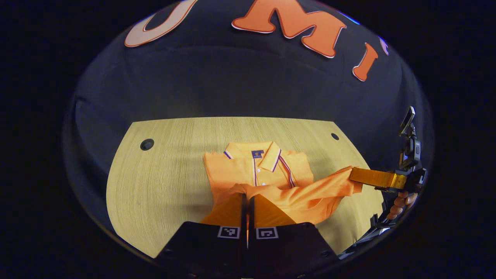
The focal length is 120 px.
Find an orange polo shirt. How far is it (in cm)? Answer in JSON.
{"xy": [255, 169], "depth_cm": 33.5}
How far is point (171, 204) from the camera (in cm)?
22.1
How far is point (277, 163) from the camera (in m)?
0.364
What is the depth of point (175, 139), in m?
0.374
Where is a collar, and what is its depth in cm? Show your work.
Position in the image: (238, 149)
Opposite edges: (229, 142), (278, 158)
Apparent size = √((278 − 229)² + (158 − 142)²) = 52 px
Physical size ≈ 16.2 cm
Depth = focal length × physical size ÷ apparent size = 120 × 16.2 ÷ 52 = 37.4 cm
